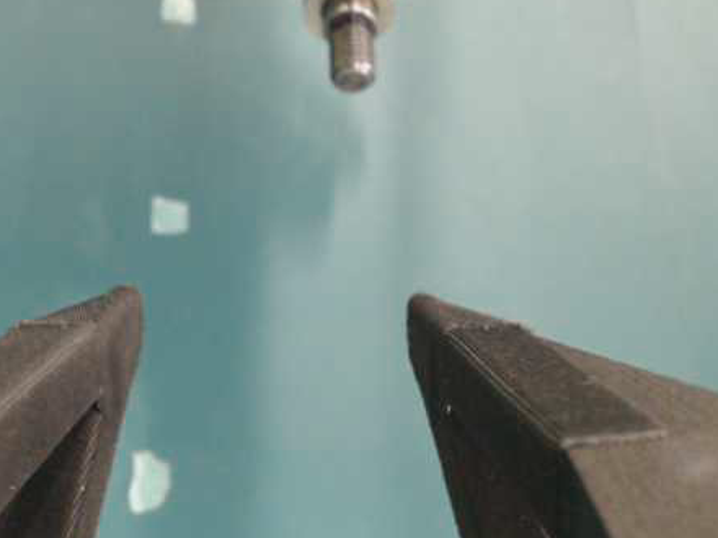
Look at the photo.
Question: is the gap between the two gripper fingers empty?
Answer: Yes, there's nothing held between the fingers.

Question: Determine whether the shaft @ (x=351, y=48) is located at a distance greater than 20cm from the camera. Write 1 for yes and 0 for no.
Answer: 1

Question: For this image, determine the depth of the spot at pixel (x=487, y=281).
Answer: About 32.5cm.

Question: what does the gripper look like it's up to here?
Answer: It looks like it's lining up to pick up a small metal part with its jaws open.

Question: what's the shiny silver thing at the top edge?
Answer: a threaded metal pin or bolt with a collar

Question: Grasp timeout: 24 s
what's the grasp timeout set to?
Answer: The grasp timeout is 24 s.

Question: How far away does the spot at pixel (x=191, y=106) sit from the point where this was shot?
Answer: About 33.2cm.

